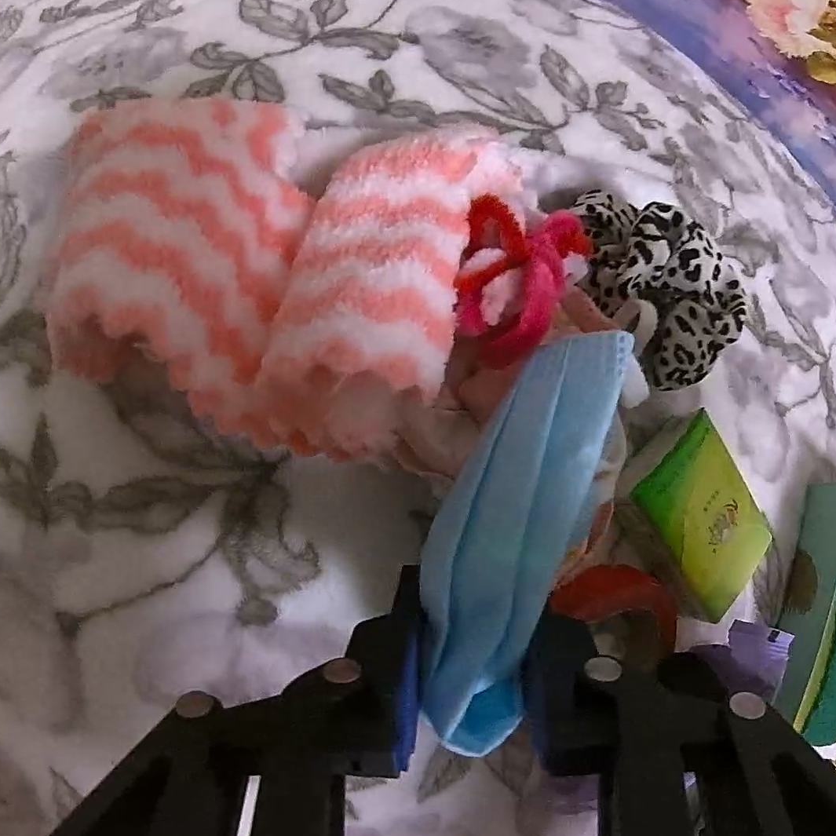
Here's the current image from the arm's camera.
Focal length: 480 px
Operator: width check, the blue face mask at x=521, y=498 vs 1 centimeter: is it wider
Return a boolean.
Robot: True
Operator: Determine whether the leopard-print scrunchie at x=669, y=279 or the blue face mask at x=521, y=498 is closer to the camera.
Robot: The leopard-print scrunchie at x=669, y=279 and the blue face mask at x=521, y=498 differ in depth, and the closer of them is the blue face mask.
